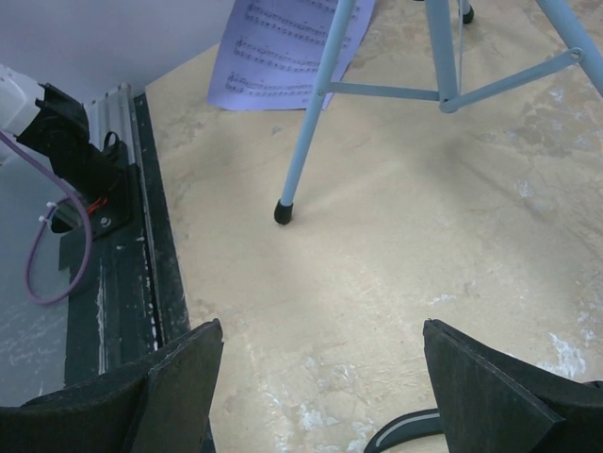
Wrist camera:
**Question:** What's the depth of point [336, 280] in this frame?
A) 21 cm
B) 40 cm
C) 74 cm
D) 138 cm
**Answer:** B

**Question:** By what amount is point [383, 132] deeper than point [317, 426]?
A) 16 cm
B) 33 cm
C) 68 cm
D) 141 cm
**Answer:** A

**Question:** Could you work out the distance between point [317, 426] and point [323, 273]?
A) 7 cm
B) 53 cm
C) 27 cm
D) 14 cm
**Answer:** D

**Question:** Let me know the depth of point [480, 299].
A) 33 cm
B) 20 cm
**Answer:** A

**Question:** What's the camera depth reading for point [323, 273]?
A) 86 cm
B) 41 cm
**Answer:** B

